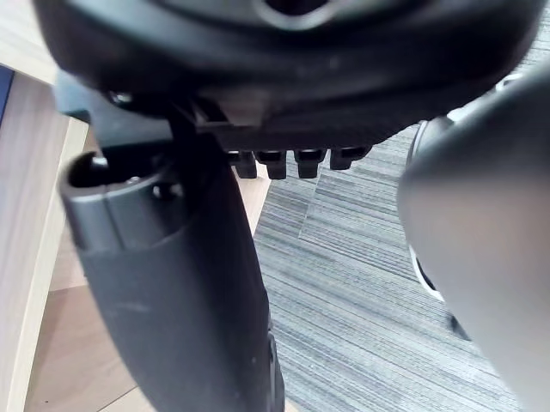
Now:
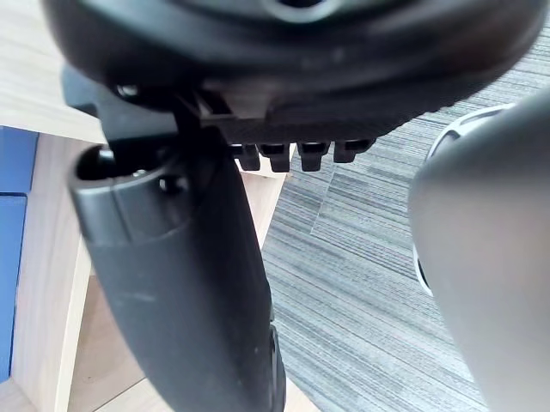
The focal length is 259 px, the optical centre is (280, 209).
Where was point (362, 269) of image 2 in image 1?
[353, 270]
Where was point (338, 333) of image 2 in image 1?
[330, 342]
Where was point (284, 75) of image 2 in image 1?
on the gripper
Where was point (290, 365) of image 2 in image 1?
hidden
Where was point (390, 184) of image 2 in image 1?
[377, 184]
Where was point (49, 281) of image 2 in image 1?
[6, 270]
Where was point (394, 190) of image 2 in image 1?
[381, 189]
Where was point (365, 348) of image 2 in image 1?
[360, 355]
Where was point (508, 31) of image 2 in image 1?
on the gripper
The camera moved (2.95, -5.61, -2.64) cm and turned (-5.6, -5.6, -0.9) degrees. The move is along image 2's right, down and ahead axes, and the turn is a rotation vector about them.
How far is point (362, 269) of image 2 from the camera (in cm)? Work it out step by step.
Match in image 1: (353, 270)
Lens distortion: small
With the camera's turn undone = (353, 270) rotated by (5.6, 5.6, 0.9) degrees = (379, 247)
Parallax in y = 247 - 269 = -22 px
Pixels from centre = 247 - 209 = 38 px
Depth = (focal length × move down - pixels from centre × move ahead) / parallax = (259 × (-5.61) - 38 × (-2.64)) / (-22) = (-1452.99 - (-100.32)) / (-22) = -1352.67 / (-22) = 61.5 cm
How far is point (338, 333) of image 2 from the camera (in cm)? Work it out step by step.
Match in image 1: (330, 342)
Lens distortion: small
With the camera's turn undone = (330, 342) rotated by (5.6, 5.6, 0.9) degrees = (352, 315)
Parallax in y = 315 - 333 = -18 px
Pixels from centre = 315 - 209 = 106 px
Depth = (focal length × move down - pixels from centre × move ahead) / parallax = (259 × (-5.61) - 106 × (-2.64)) / (-18) = (-1452.99 - (-279.84)) / (-18) = -1173.15 / (-18) = 65.2 cm
